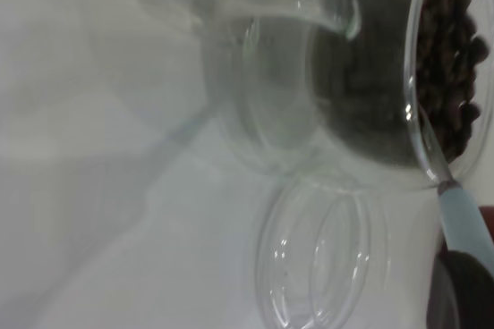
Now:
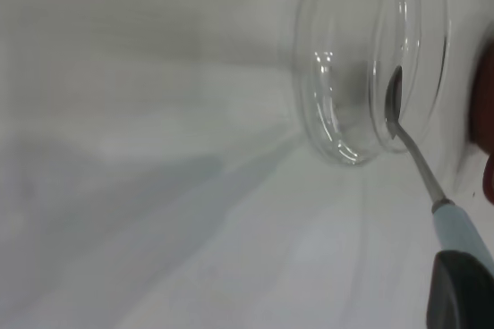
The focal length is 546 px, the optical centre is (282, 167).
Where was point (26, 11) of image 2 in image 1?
[56, 277]
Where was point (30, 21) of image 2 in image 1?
[58, 283]
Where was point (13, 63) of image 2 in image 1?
[44, 312]
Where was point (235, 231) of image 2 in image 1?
out of view
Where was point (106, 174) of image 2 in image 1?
out of view
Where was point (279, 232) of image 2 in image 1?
out of view
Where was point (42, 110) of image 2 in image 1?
out of view
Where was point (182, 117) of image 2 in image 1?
[161, 327]
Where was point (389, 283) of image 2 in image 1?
out of view
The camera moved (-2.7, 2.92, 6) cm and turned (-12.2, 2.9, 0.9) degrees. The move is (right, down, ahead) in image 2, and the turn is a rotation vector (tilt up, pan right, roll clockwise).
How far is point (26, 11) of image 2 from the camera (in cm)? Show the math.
In image 1: (56, 277)
Lens distortion: small
With the camera's turn undone = (56, 277) rotated by (12.2, -2.9, -0.9) degrees = (29, 164)
Shift in y = 164 - 11 = 153 px
Pixels from centre = 164 - 167 = -3 px
Depth = (focal length * move down - pixels from centre * move ahead) / shift = (546 * 2.92 - (-3) * 6) / 153 = (1594.32 - (-18)) / 153 = 1612.32 / 153 = 10.5 cm
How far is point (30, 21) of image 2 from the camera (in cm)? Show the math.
In image 1: (58, 283)
Lens distortion: small
With the camera's turn undone = (58, 283) rotated by (12.2, -2.9, -0.9) degrees = (31, 170)
Shift in y = 170 - 21 = 149 px
Pixels from centre = 170 - 167 = 3 px
Depth = (focal length * move down - pixels from centre * move ahead) / shift = (546 * 2.92 - 3 * 6) / 149 = (1594.32 - 18) / 149 = 1576.32 / 149 = 10.6 cm
